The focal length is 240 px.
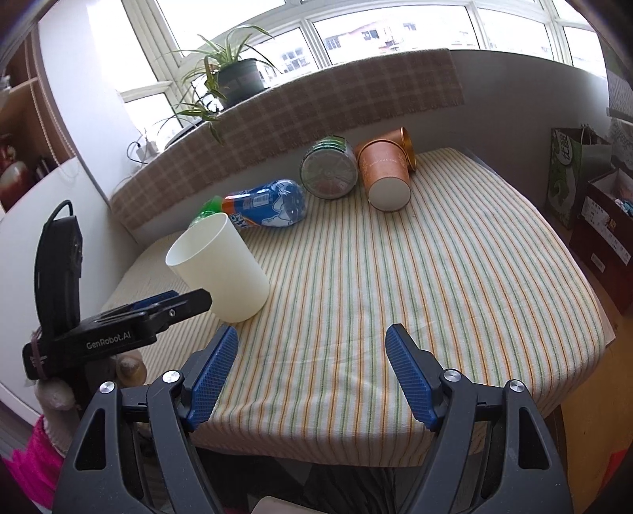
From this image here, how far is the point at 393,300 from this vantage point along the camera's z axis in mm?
194

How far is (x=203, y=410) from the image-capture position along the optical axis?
0.067 m

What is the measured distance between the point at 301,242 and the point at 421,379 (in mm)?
246

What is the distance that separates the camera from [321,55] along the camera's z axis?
2.669ft

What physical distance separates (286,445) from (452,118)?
1.819ft

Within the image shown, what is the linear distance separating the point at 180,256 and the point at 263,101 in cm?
33.2

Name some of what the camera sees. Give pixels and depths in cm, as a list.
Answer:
- cup (222, 265): 19.8 cm

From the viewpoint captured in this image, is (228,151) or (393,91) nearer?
(393,91)

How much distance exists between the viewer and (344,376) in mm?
161

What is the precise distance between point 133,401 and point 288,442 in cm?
12.8

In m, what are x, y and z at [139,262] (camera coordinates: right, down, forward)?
(-0.442, 0.000, 0.513)

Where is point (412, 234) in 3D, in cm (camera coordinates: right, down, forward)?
(10.5, -3.0, 24.1)

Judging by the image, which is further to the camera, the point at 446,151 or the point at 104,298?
the point at 104,298

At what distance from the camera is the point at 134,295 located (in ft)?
1.278

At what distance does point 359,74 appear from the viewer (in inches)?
12.97

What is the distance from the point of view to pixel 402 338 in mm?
97

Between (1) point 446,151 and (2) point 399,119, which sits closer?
(1) point 446,151

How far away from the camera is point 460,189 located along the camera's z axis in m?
0.262
